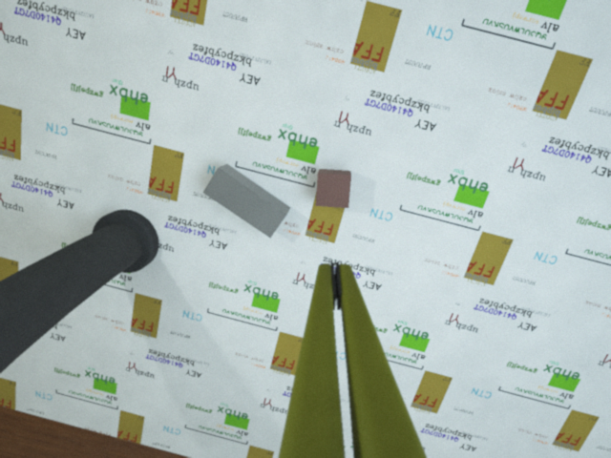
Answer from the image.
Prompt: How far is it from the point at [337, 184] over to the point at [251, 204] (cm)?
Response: 11.0cm

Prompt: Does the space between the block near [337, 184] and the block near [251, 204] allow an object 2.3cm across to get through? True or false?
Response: True

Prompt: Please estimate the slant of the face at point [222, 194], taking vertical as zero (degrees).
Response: 90°

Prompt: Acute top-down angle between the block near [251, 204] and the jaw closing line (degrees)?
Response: 34°

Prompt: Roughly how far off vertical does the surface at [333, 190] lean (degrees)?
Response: 90°

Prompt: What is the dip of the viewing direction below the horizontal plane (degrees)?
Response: 73°

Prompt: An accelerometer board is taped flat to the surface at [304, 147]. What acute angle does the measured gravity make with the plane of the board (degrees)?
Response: 90°

